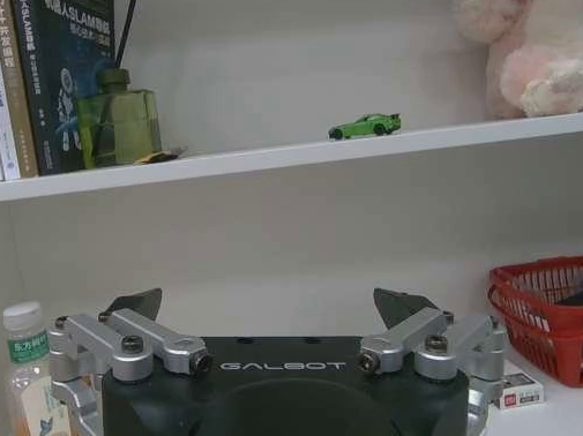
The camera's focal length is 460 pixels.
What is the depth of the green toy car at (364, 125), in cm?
51.3
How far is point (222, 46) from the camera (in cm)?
66.8
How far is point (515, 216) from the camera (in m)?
0.71
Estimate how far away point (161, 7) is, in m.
0.66
